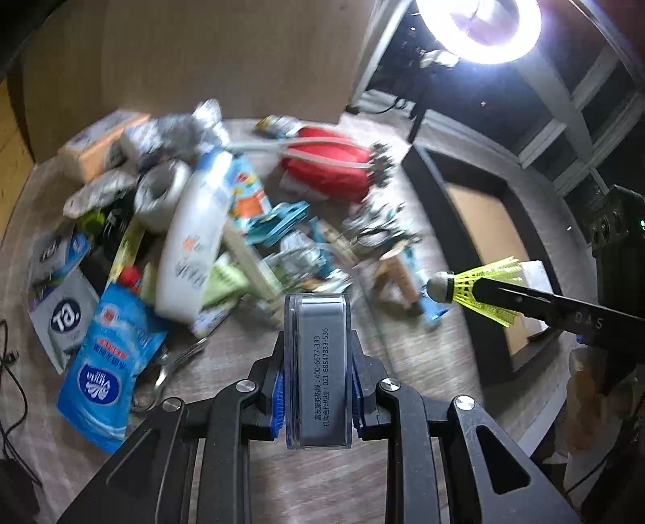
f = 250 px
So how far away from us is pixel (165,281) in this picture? 14.5 cm
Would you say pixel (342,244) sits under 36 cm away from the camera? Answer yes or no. yes
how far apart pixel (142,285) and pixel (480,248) 43.8 cm
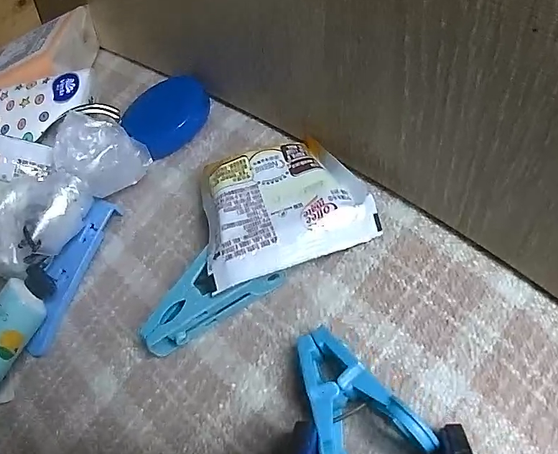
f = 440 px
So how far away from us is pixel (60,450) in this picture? 14.2 cm
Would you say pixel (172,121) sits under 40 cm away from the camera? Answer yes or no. yes
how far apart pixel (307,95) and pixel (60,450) 16.3 cm
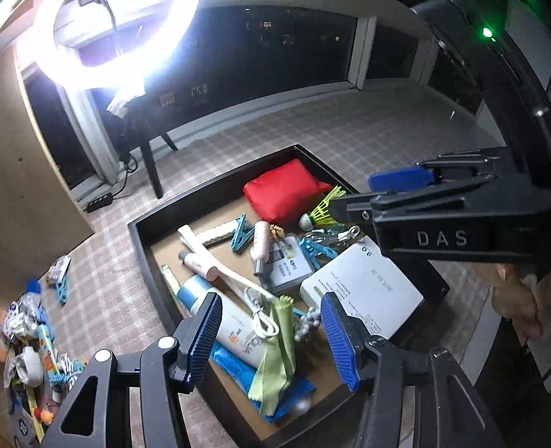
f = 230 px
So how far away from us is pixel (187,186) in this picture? 39.7 cm
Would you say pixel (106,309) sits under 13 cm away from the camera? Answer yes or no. no
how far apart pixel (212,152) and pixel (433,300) 47.7 cm
